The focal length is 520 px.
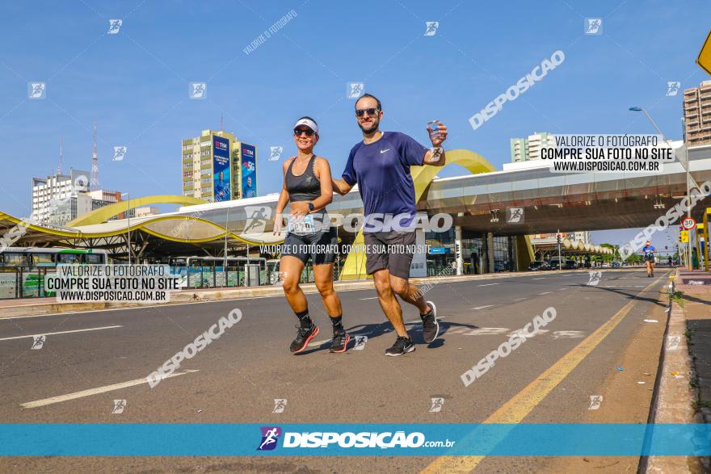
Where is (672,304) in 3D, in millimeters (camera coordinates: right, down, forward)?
(5482, 1159, 8984)

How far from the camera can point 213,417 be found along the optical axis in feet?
9.04

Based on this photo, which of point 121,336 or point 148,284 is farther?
point 148,284

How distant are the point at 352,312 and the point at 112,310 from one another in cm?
558

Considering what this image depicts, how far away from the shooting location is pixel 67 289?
1738cm

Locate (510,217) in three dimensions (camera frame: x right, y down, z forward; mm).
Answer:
(13964, -1750, 46906)

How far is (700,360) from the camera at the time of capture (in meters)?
3.68

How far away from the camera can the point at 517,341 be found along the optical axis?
552 centimetres

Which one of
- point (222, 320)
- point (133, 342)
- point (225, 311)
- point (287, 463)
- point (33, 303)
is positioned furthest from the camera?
point (33, 303)

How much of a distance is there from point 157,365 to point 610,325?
5.76m

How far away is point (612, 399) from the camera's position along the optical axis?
10.5ft

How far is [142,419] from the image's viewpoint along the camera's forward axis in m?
2.72

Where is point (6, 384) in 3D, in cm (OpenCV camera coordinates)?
(-240, 102, 358)

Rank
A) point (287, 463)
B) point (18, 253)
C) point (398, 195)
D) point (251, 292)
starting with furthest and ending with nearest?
1. point (18, 253)
2. point (251, 292)
3. point (398, 195)
4. point (287, 463)

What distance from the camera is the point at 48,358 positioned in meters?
4.62

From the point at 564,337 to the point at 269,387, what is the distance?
3848mm

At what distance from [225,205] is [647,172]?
144 ft

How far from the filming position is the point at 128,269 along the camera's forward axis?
2161cm

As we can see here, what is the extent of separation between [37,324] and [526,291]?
12.6 meters

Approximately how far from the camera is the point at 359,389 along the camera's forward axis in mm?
3338

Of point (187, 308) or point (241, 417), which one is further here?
point (187, 308)

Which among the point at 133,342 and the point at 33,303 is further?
the point at 33,303

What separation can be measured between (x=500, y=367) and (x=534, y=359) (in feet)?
1.68
